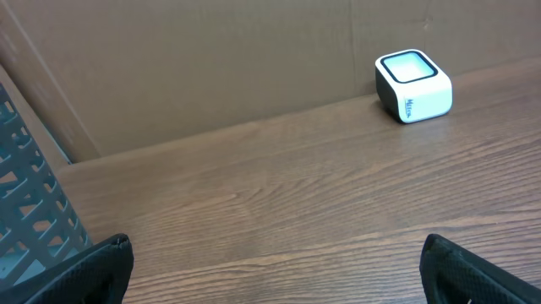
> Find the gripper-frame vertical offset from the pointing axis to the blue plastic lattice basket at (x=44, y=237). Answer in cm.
You'd move 9.4 centimetres down.
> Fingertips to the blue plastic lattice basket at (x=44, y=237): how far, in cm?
I'd put it at 23.9 centimetres.
